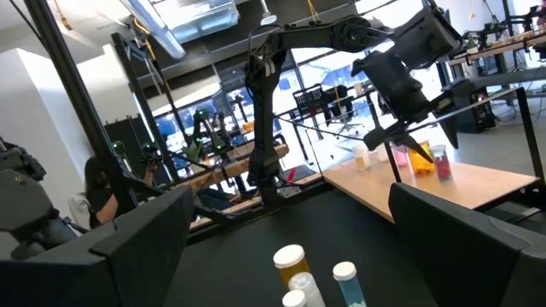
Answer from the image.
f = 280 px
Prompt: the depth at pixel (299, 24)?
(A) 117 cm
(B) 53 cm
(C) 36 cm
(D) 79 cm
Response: B

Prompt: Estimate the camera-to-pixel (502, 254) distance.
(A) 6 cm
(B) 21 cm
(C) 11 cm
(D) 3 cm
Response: A

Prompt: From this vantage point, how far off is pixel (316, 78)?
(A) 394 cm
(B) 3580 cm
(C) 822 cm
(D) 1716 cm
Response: A

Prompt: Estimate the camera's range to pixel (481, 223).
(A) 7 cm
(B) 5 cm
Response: A

